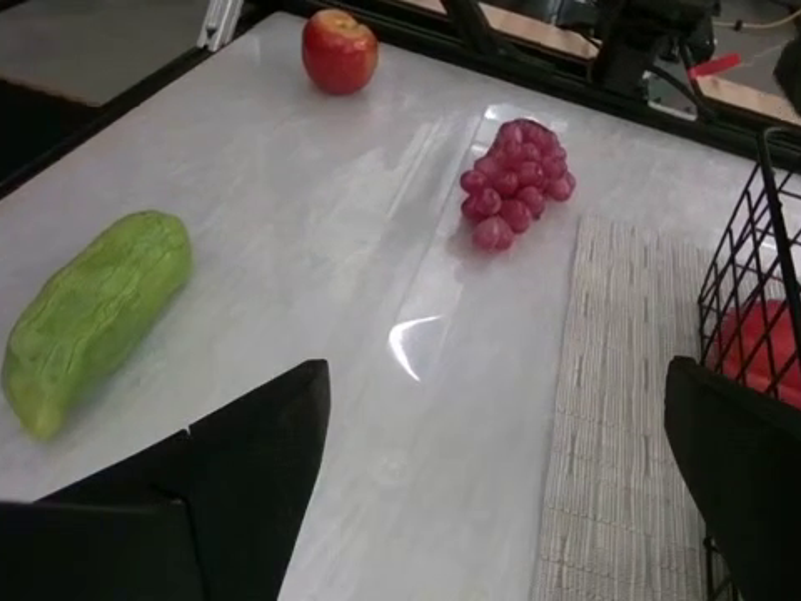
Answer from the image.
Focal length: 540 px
Suppose the image is cut down the middle and the two halves trade places. Would the green cucumber then sit in the left-hand half?
Options: no | yes
Answer: no
Suppose a gust pushed the apple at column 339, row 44 rightward in the camera's view. Would that bring it nearer to the green cucumber side to side?
Options: yes | no
Answer: no
If the apple and the green cucumber were lined up directly in front of the lens without changing how far each is from it, which would stay fully visible, the green cucumber or the apple?
Options: the green cucumber | the apple
Answer: the green cucumber
If this scene were split into depth-ordered layers for compositing, would the layer for the green cucumber sit below the layer for the apple?
Options: yes | no
Answer: no
